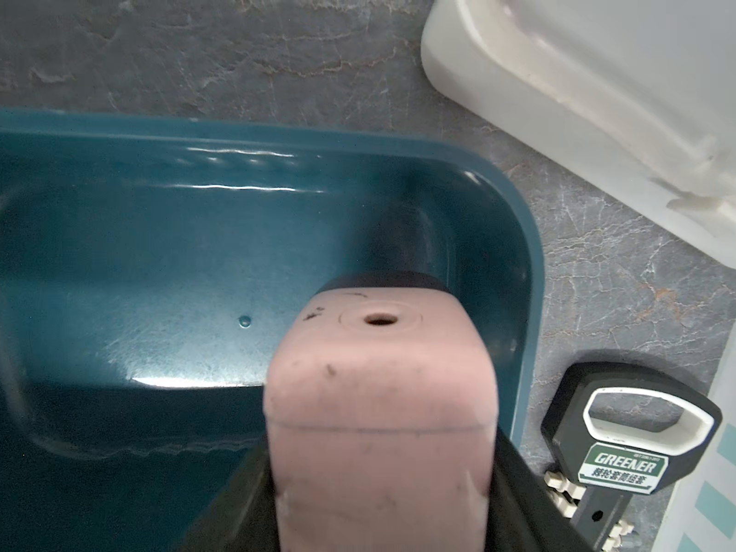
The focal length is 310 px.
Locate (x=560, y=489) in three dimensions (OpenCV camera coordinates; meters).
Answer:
(0.137, 0.141, 0.218)

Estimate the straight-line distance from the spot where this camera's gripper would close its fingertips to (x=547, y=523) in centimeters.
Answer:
4.8

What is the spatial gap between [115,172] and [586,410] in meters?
0.285

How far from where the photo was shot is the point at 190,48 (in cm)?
13.5

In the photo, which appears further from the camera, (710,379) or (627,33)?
(710,379)

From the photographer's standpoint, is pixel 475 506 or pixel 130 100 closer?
pixel 475 506

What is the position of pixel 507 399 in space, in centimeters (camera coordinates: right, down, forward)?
(5.8, 4.7, 12.6)

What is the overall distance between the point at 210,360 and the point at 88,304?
61 millimetres

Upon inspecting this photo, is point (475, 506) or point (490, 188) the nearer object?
point (475, 506)

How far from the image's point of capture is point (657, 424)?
0.747 ft

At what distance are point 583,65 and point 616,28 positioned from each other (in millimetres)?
13

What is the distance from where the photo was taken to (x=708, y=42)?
63 millimetres

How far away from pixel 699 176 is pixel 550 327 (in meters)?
0.115

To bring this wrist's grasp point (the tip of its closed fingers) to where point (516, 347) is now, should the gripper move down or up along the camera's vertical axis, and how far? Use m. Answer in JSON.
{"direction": "up", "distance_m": 0.022}

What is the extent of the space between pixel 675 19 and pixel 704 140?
0.138ft

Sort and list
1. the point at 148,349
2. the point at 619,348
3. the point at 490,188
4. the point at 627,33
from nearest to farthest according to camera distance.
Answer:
the point at 627,33 < the point at 490,188 < the point at 148,349 < the point at 619,348

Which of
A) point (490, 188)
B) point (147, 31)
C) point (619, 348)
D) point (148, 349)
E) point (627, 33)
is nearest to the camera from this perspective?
point (627, 33)

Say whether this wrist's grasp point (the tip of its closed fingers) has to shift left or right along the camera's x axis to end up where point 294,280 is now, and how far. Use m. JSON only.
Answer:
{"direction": "left", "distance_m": 0.042}

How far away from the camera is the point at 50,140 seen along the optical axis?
0.088m

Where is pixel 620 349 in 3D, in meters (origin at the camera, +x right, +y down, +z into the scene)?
(0.173, 0.047, 0.206)

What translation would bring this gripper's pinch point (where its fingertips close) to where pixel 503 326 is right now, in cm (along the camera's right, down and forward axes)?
(5.2, -2.9, 3.0)

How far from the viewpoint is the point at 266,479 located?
0.076 m

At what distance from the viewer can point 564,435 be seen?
0.201 metres

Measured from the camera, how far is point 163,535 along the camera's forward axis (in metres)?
0.144

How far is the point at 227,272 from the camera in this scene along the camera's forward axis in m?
0.158

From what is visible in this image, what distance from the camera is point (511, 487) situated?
69mm

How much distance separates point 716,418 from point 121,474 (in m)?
0.377
